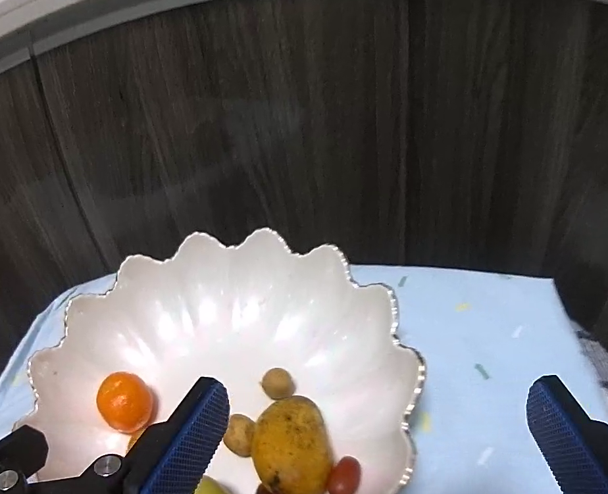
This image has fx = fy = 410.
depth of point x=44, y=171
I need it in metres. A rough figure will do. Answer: I'd estimate 0.39 metres.
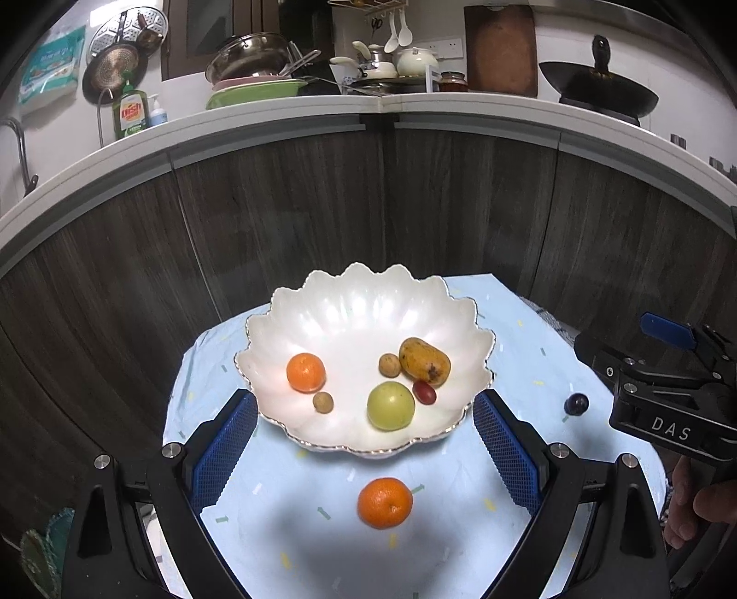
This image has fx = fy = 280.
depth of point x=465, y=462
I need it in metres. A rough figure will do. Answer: I'd estimate 0.24 metres.
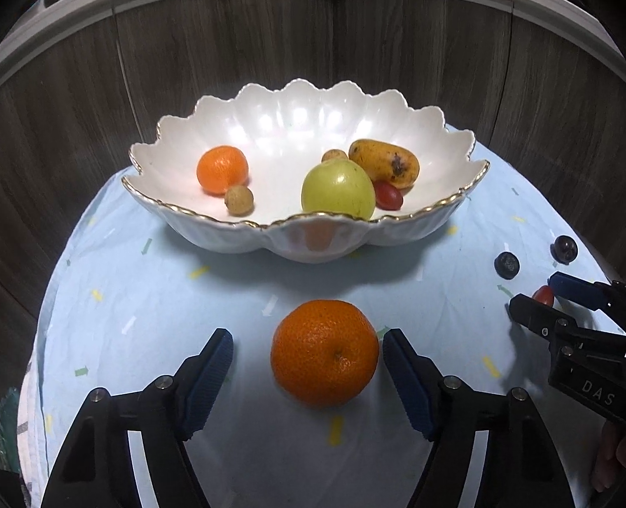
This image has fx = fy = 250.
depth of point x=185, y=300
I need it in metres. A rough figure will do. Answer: I'd estimate 0.14 metres.
